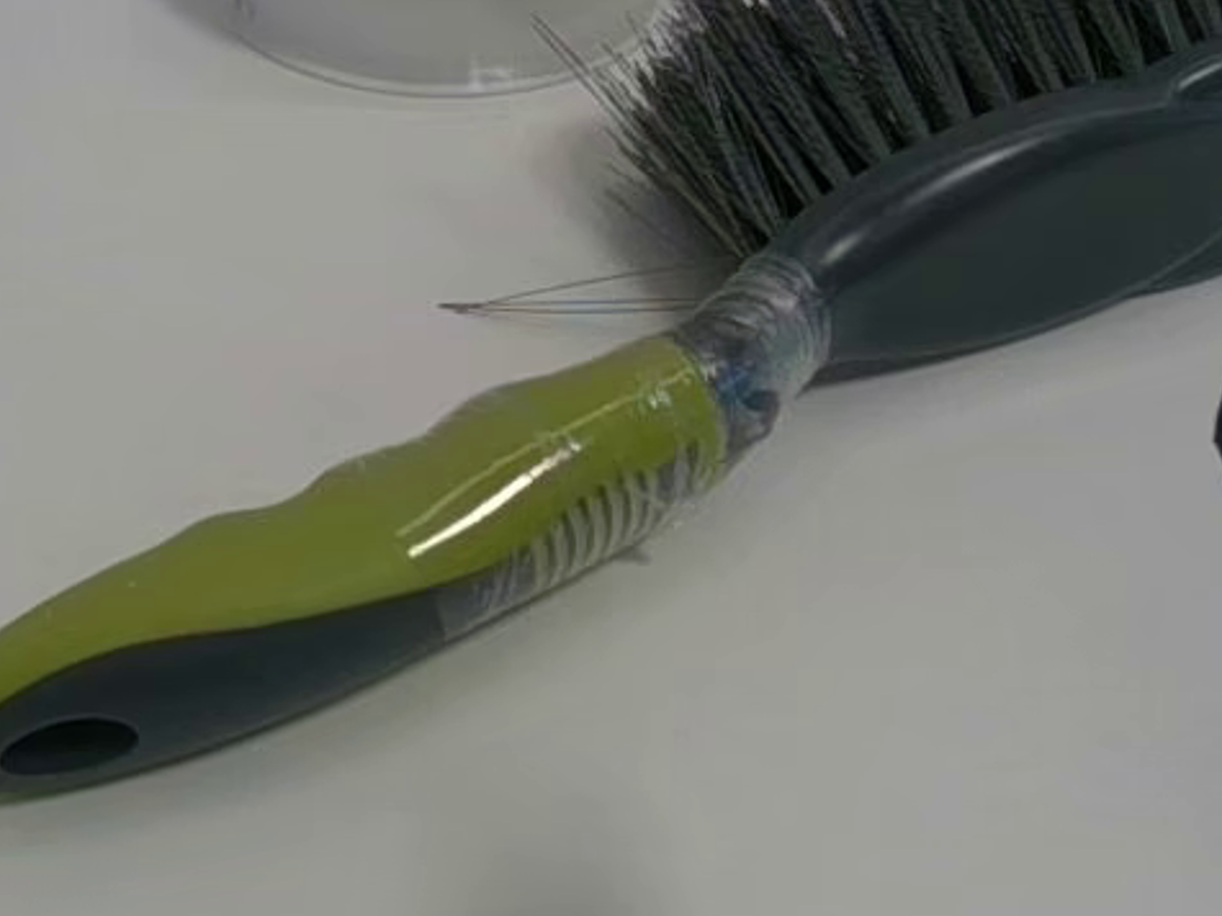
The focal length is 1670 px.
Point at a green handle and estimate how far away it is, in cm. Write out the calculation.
Pixel: (302, 593)
Edges: (275, 504), (356, 685)
Span in pixels = √((356 − 275)² + (685 − 504)²) = 198 px
Real span ≈ 2.5 cm
Distance = focal length × real span / span in pixels = 1670 × 2.5 / 198 = 21.1 cm
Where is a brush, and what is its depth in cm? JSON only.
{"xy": [1012, 99], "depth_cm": 27.4}
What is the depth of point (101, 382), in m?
0.274
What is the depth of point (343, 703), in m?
0.226
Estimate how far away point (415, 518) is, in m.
0.214
